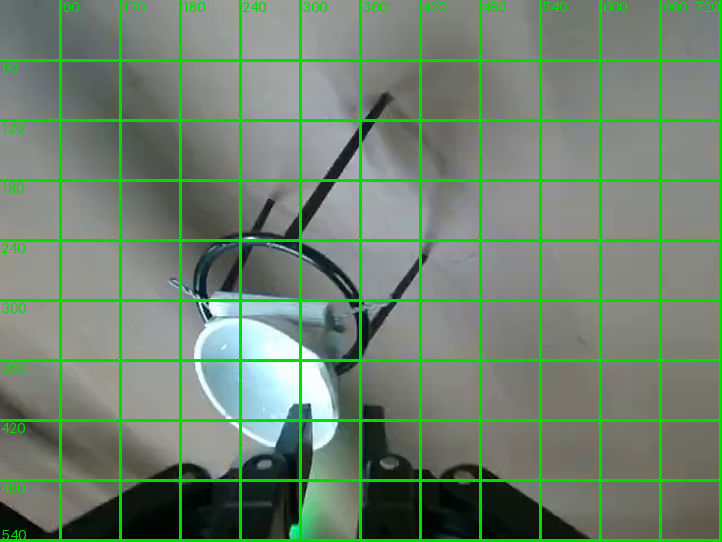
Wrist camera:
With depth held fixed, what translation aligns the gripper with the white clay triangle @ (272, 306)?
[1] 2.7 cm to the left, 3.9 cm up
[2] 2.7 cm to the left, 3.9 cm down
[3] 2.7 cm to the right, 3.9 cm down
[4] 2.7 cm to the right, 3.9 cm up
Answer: [1]
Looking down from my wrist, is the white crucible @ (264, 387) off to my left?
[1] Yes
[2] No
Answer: [1]
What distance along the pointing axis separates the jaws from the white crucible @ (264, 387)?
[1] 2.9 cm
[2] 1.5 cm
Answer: [1]
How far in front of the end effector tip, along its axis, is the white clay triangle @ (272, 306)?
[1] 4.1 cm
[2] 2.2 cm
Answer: [2]
